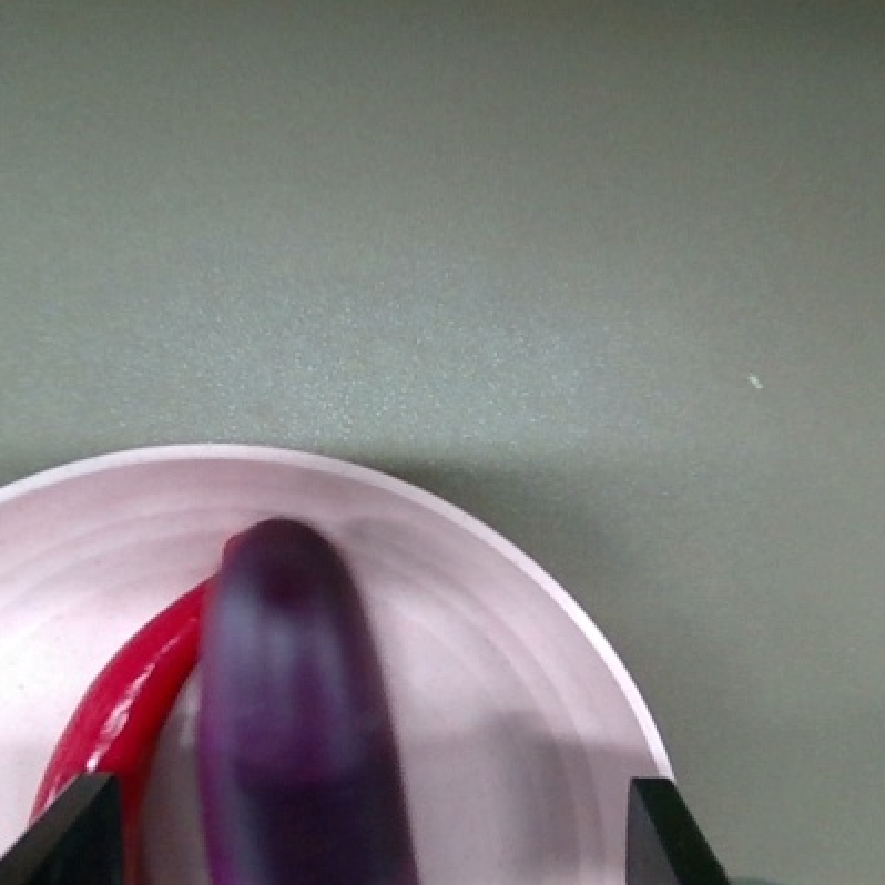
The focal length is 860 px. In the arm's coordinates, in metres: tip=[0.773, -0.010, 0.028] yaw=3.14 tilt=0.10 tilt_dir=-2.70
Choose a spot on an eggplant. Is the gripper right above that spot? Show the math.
Eggplant: pixel (304, 768)
Where the gripper would land: (378, 792)
Error right in the picture ≈ -0.014 m
Error up in the picture ≈ 0.007 m
Picture right, in the arm's axes = (cos(yaw), sin(yaw)) = (cos(3.14), sin(3.14)) = (-1.000, 0.002)
Picture up, in the arm's axes = (-sin(yaw), cos(yaw)) = (-0.002, -1.000)
Move = error right · picture right + error up · picture up = -0.014 · (-1.000, 0.002) + 0.007 · (-0.002, -1.000) = (0.014, -0.007) m
Goal = tip + move = (0.773, -0.010) + (0.014, -0.007) = (0.787, -0.017) m
Length of the move = √(0.014² + (-0.007)²) = 0.016 m
Lined up (within 0.02 m)? 0.016 < 0.02, so yes
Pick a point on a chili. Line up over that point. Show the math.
Chili: pixel (127, 706)
Where the gripper would land: (378, 792)
Error right in the picture ≈ -0.051 m
Error up in the picture ≈ 0.013 m
Picture right, in the arm's axes = (cos(yaw), sin(yaw)) = (cos(3.14), sin(3.14)) = (-1.000, 0.002)
Picture up, in the arm's axes = (-sin(yaw), cos(yaw)) = (-0.002, -1.000)
Move = error right · picture right + error up · picture up = -0.051 · (-1.000, 0.002) + 0.013 · (-0.002, -1.000) = (0.051, -0.013) m
Goal = tip + move = (0.773, -0.010) + (0.051, -0.013) = (0.824, -0.023) m
Length of the move = √(0.051² + (-0.013)²) = 0.053 m
Already lined up (within 0.02 m)? 0.053 ≥ 0.02, so no
